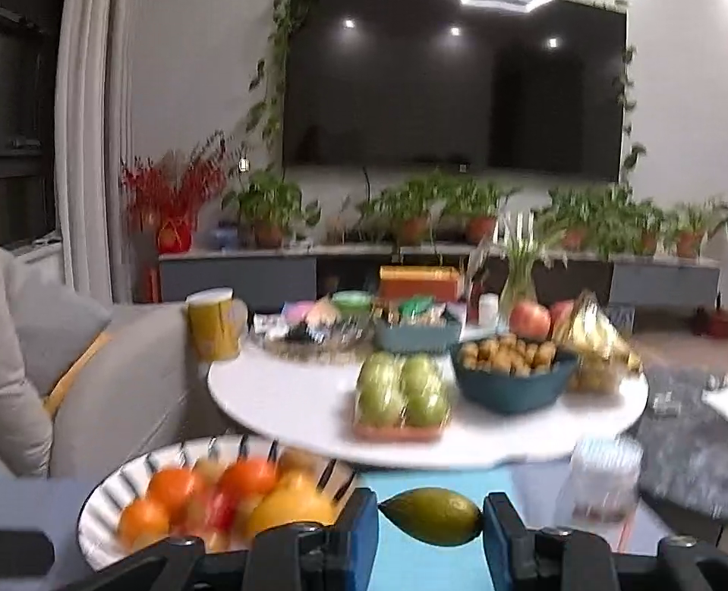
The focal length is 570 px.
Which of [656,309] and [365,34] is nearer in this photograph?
[365,34]

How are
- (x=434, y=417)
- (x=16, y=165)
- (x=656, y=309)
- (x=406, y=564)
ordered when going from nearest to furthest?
(x=406, y=564), (x=434, y=417), (x=16, y=165), (x=656, y=309)

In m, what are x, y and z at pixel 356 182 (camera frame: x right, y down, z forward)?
(-0.041, -0.520, 2.566)

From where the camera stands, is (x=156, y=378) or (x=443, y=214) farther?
(x=443, y=214)

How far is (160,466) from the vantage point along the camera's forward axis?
37.6 centimetres

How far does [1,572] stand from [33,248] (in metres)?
2.09

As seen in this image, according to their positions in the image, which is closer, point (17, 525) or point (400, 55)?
point (17, 525)

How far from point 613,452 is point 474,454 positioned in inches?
15.90

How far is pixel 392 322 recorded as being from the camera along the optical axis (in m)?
1.07

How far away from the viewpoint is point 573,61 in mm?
2470

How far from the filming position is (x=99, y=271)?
2.25 m

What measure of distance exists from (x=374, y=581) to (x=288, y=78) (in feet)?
7.98

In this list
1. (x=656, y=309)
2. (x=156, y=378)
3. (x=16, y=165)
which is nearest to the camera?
(x=156, y=378)

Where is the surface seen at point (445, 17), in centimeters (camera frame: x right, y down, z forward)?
(33.8, -130.5, 239.2)

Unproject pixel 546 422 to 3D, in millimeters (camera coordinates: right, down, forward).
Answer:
(257, 177, 753)

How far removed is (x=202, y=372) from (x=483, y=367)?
1.966 feet

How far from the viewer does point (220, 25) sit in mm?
2341

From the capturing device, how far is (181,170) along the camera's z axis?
2.43m

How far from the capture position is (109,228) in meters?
2.31

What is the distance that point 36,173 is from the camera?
202.0 centimetres

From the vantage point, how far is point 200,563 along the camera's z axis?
0.09 m

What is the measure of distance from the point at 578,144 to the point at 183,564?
9.245ft

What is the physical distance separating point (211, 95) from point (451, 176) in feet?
3.82
